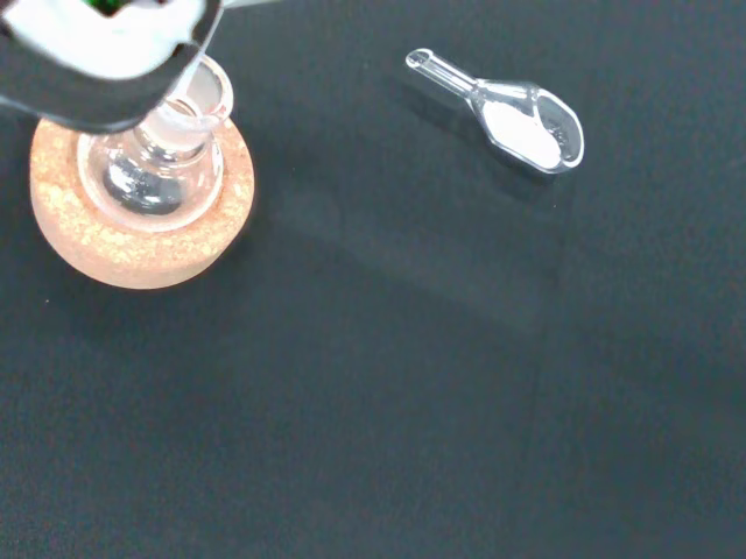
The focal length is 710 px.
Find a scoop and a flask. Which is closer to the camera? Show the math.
Scoop: pixel (513, 113), depth ≈ 37.0 cm
Flask: pixel (150, 164), depth ≈ 24.4 cm
Compare the depths: 24.4 < 37.0
Closer to the camera: flask
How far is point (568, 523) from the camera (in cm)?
33.7
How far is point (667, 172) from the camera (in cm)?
42.6
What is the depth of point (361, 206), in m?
0.331
